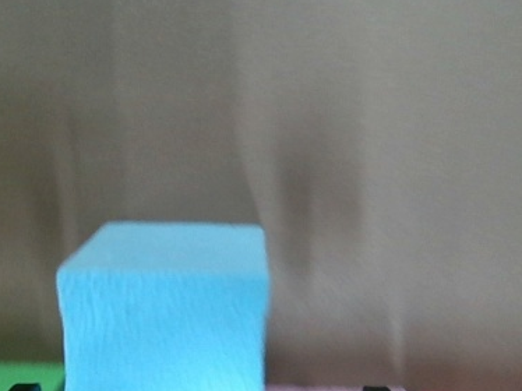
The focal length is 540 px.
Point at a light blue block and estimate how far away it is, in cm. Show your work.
Position in the image: (165, 347)
Endpoints: (63, 345), (264, 348)
Size in pixels = sqrt((264 - 63)^2 + (348 - 345)^2) = 201 px
Real size ≈ 5.4 cm
Distance = focal length * real size / size in pixels = 540 * 5.4 / 201 = 14.5 cm
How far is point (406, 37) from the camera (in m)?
0.191
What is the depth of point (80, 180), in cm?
20.3
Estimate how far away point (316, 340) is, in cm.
21.2
